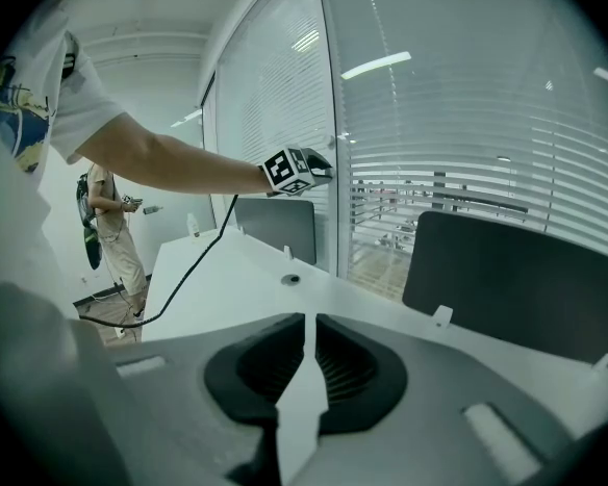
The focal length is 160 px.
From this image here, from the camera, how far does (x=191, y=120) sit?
143.2 centimetres

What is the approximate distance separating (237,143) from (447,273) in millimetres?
1048

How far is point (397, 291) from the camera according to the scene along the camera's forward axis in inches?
13.72

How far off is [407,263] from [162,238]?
89.21 inches

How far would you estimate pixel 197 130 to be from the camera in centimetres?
151.1

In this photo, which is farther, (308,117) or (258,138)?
(258,138)

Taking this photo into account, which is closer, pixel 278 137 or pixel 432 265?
pixel 432 265

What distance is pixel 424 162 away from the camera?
23.6 cm

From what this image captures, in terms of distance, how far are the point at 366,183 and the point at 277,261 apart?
1.372 ft

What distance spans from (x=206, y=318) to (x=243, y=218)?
66.4 cm

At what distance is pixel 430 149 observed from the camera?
0.717ft

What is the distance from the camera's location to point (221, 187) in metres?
0.274

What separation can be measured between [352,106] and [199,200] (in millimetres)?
1871

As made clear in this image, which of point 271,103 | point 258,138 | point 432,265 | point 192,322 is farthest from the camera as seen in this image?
point 258,138

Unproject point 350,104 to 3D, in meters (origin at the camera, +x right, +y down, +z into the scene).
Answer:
(0.111, -0.336, 0.296)

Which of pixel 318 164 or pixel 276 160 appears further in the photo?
pixel 318 164

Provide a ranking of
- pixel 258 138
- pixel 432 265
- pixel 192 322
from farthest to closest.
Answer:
pixel 258 138
pixel 192 322
pixel 432 265

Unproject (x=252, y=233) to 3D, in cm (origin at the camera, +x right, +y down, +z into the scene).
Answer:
(-28.7, -5.1, 85.4)

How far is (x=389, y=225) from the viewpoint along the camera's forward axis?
32.8 cm

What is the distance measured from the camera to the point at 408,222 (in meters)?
0.293

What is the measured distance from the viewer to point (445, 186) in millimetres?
221

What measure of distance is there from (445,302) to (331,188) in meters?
0.381

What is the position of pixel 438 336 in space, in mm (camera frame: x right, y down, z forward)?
(271, 195, 234)
